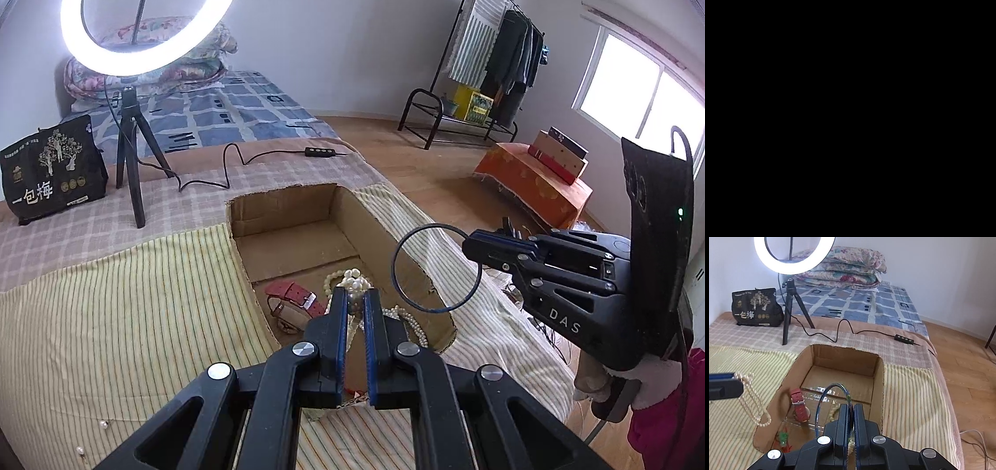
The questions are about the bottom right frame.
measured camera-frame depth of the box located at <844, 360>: 37.1 cm
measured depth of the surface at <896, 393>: 34.6 cm
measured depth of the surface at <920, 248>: 122.4 cm
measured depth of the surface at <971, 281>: 123.9 cm
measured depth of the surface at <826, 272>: 108.4 cm
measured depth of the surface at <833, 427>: 8.9 cm
